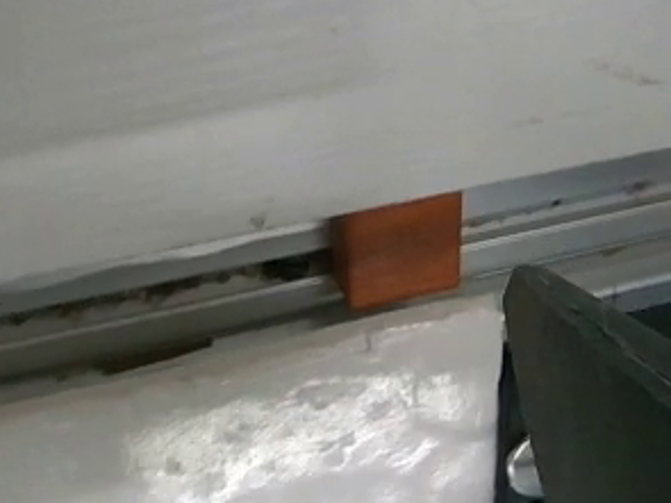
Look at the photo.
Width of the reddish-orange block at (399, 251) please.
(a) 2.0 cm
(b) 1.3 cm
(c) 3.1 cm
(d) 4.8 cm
c
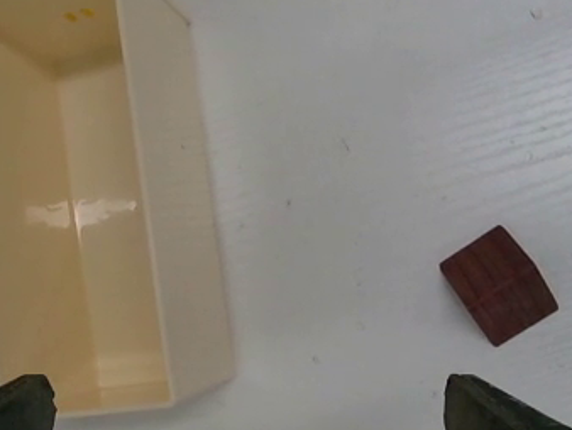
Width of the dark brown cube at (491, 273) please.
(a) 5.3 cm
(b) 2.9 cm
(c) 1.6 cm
b
